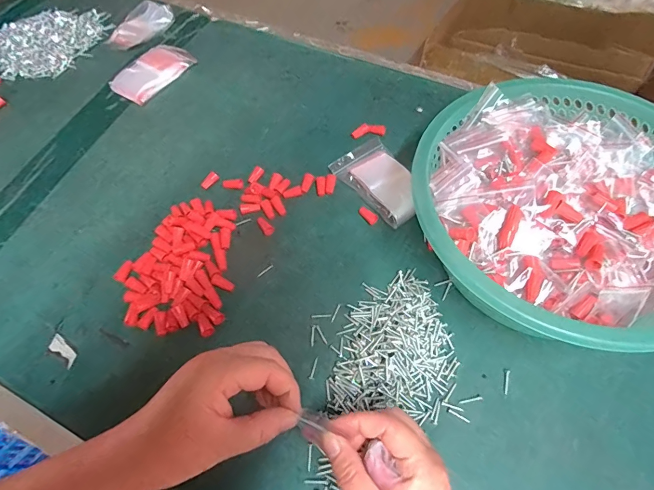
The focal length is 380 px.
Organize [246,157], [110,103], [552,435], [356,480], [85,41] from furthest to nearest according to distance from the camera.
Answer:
[85,41]
[110,103]
[246,157]
[552,435]
[356,480]

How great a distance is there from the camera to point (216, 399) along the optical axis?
0.245 meters

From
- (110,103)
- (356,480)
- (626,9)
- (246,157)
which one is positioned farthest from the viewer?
(626,9)

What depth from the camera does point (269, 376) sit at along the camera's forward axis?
261mm

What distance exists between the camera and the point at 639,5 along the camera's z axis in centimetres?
102.0

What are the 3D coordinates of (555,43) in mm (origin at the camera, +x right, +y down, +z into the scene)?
(746, -660, 1182)

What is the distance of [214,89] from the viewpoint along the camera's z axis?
574 millimetres

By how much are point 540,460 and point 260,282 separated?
0.297 meters

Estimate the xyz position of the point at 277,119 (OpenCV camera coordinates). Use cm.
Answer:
(-6.6, -17.3, 53.2)

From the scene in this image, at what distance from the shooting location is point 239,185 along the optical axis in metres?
0.469

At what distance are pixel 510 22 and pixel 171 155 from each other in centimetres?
122.7

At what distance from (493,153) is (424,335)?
179 millimetres

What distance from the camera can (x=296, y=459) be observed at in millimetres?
317

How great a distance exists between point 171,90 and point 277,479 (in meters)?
0.530

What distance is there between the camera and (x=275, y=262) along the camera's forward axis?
411mm

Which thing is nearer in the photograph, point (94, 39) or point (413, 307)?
point (413, 307)

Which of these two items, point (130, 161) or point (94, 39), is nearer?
point (130, 161)

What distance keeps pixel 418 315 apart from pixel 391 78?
379mm

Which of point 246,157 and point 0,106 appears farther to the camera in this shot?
point 0,106

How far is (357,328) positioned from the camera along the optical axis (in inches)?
14.29

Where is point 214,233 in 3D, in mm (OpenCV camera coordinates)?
(-121, -13, 430)

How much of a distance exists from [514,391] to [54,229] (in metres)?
0.515

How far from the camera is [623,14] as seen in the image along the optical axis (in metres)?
1.051
